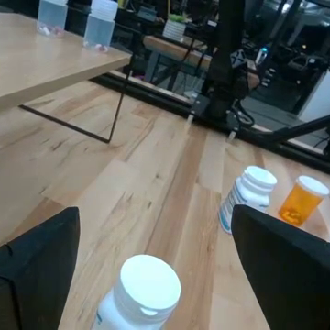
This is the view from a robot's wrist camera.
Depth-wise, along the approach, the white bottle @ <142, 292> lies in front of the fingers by 1.6 inches.
